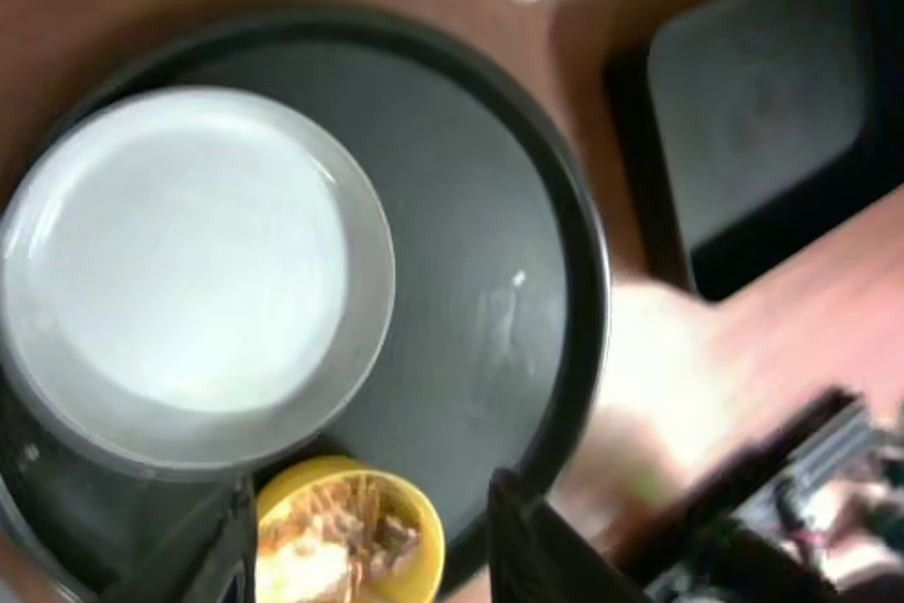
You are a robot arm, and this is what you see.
[request] The round black tray at (x=470, y=405) left of the gripper?
A) Yes
B) No
[reply] B
[request] Advance the TCP 20 inches along its approach direction: would it remain short of the round black tray at (x=470, y=405)?
A) Yes
B) No
[reply] B
